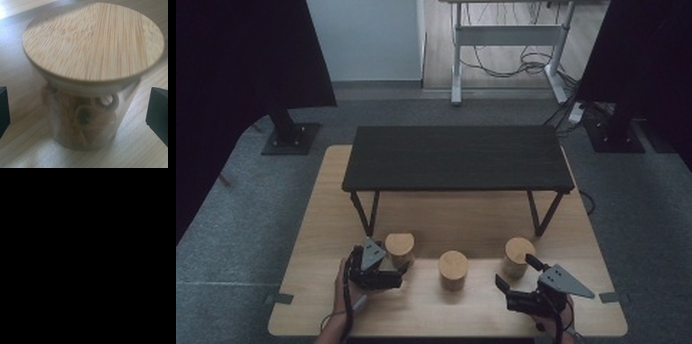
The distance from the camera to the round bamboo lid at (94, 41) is 7.5 centimetres.
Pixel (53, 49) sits 7.0 centimetres from the camera.
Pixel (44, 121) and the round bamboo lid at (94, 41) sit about 9.3 centimetres from each other.
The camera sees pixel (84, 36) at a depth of 7.7 centimetres.
